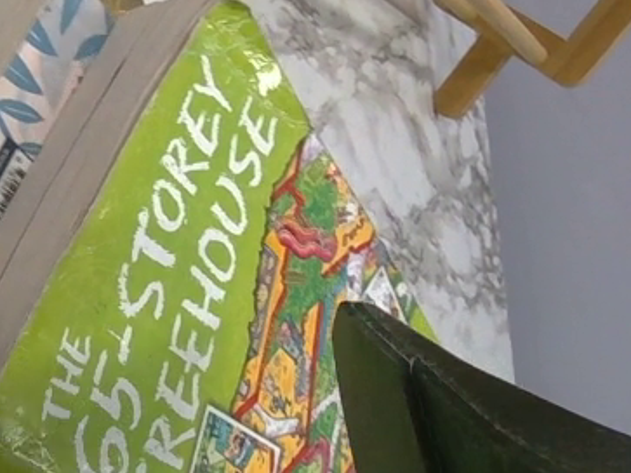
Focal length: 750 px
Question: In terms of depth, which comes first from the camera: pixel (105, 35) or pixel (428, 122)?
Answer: Pixel (105, 35).

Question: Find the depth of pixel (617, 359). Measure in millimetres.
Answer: 798 millimeters.

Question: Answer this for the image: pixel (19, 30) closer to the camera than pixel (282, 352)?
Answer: Yes.

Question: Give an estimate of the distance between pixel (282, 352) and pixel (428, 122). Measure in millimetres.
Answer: 470 millimeters.

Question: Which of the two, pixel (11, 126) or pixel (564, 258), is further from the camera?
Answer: Pixel (564, 258).

